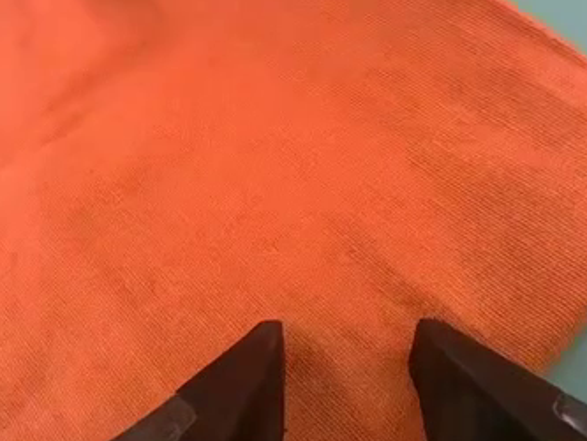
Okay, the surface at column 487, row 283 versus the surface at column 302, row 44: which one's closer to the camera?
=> The surface at column 487, row 283
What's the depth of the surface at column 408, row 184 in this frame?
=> 12.5 cm
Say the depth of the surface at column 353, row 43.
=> 14.2 cm
